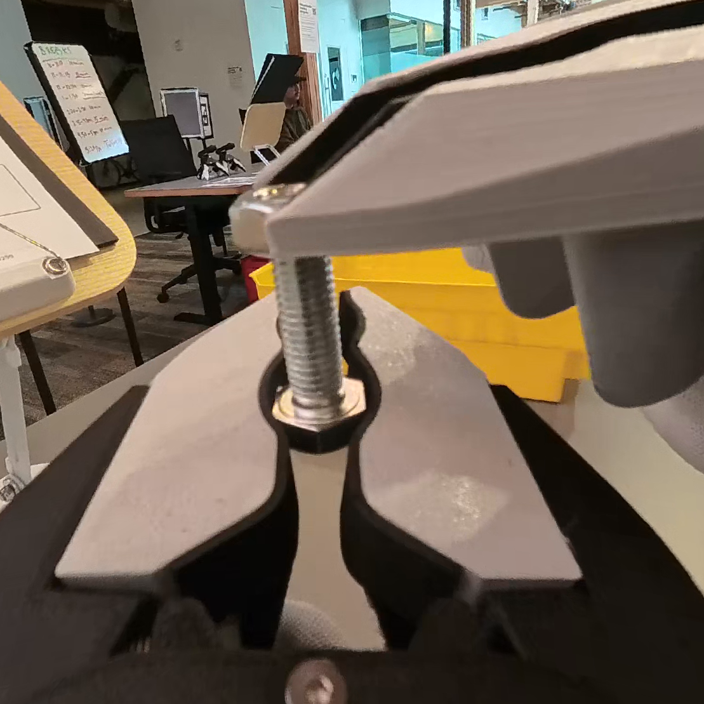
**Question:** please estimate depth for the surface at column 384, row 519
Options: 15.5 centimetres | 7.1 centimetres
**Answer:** 7.1 centimetres

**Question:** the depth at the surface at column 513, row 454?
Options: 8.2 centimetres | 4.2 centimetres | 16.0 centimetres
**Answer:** 8.2 centimetres

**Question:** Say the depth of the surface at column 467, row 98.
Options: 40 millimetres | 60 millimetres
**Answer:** 60 millimetres

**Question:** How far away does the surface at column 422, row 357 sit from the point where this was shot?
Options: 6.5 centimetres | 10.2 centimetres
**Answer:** 10.2 centimetres

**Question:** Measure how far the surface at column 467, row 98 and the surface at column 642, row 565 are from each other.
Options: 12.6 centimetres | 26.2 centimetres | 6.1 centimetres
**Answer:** 6.1 centimetres

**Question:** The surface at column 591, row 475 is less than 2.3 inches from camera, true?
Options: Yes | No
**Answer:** No

